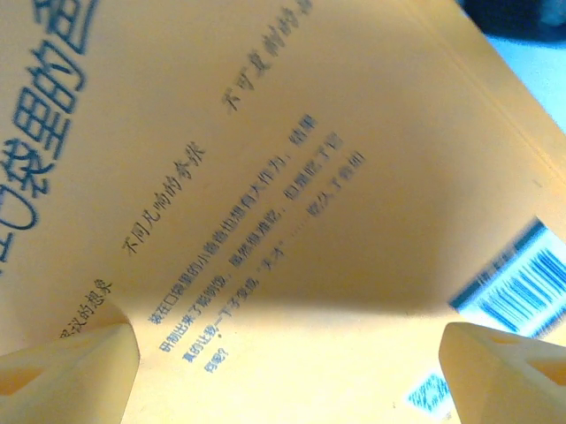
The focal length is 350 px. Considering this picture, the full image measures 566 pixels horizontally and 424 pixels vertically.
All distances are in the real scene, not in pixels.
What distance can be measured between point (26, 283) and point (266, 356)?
0.07 m

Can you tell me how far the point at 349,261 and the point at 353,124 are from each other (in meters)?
0.04

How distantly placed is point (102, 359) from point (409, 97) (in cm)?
9.4

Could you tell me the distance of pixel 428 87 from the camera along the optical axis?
0.270ft

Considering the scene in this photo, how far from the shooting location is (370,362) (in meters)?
0.10

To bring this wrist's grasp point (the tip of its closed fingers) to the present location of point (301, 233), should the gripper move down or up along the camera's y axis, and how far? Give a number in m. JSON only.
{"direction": "up", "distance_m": 0.029}

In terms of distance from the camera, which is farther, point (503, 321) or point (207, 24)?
point (503, 321)

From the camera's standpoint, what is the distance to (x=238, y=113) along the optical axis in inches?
3.18

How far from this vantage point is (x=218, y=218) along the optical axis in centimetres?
8.8

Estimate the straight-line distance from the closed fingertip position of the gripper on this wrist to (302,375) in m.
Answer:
0.02

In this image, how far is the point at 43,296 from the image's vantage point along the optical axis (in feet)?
0.30

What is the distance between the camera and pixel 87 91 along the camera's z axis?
0.08 metres

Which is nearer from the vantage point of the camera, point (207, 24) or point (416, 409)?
point (207, 24)

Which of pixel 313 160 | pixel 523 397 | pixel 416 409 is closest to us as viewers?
pixel 523 397

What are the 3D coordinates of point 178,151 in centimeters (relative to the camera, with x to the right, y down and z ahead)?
(-2.5, -1.4, 8.3)

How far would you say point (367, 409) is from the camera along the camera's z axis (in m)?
0.11

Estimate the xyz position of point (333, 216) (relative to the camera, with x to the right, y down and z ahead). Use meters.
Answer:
(0.013, 0.001, 0.090)

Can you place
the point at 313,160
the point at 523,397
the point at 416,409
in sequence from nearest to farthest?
the point at 523,397 < the point at 313,160 < the point at 416,409

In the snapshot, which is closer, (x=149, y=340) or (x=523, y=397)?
(x=523, y=397)

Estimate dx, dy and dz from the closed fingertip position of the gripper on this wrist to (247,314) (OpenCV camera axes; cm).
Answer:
(-1.2, -0.7, 0.2)

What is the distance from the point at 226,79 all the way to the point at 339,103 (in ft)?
0.09

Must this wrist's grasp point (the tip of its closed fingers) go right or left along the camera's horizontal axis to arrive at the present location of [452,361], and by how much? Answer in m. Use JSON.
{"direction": "right", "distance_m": 0.042}

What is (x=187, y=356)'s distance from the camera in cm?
9.8

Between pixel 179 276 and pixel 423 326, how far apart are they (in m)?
0.07

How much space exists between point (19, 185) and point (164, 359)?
5.9 cm

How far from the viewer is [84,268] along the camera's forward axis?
3.55 inches

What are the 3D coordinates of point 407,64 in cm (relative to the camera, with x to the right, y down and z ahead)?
(2.9, -3.4, 8.0)
